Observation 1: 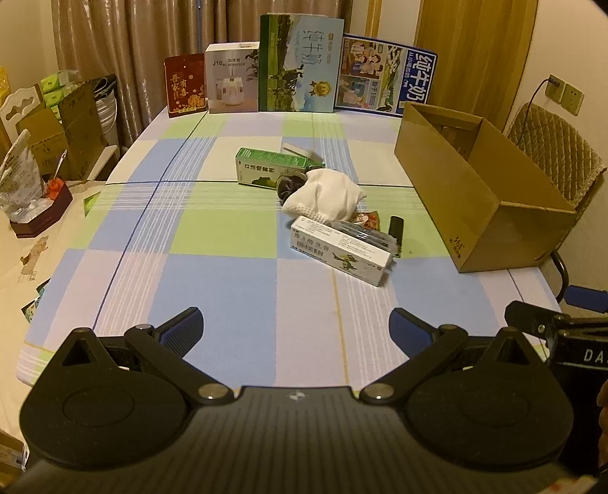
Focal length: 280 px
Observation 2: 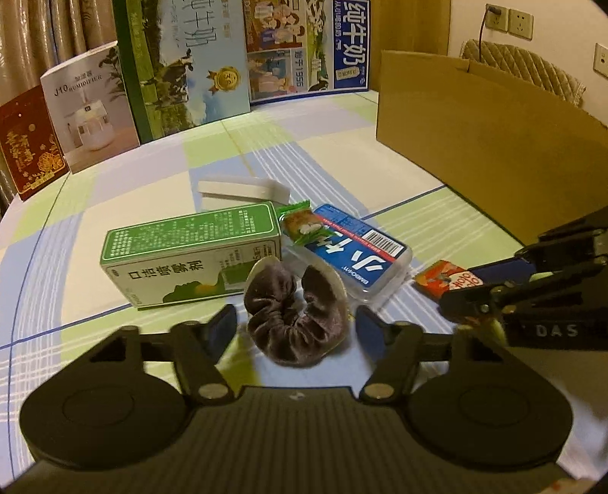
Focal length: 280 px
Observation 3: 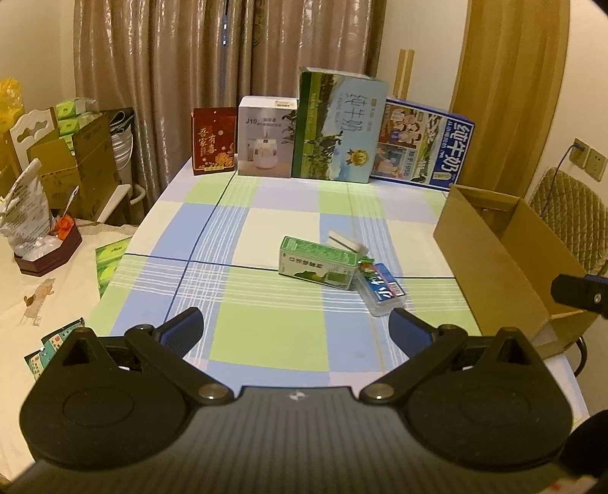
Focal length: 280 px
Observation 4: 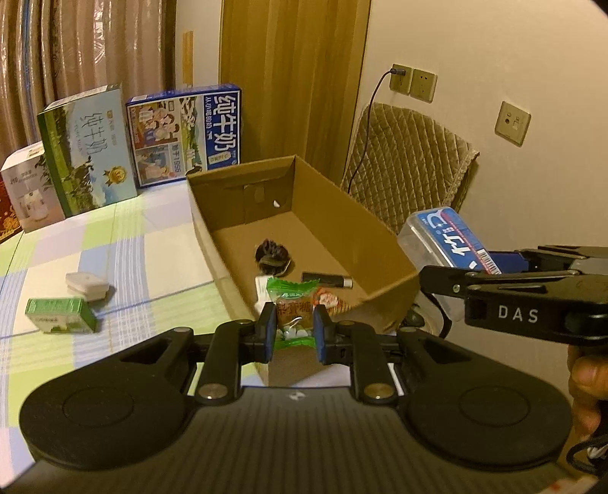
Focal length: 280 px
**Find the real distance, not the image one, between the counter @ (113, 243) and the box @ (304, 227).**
38.7 cm

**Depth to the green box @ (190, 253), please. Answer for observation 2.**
15.5 cm

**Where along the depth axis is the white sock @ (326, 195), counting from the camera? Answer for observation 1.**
38.0 cm

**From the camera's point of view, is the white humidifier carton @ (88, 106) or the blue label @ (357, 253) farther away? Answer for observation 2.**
The white humidifier carton

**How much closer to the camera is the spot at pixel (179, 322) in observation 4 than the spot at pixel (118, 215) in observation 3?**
81.9 cm

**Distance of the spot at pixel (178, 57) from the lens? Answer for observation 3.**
120.3 cm

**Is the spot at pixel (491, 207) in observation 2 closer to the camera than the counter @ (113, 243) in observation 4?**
Yes

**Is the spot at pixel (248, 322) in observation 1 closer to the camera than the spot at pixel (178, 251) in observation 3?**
Yes

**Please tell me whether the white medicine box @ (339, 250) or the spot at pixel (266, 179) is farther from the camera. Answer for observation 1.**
The spot at pixel (266, 179)

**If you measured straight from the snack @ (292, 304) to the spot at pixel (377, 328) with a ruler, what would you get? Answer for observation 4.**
23.2 cm

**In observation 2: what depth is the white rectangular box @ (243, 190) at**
19.3 cm

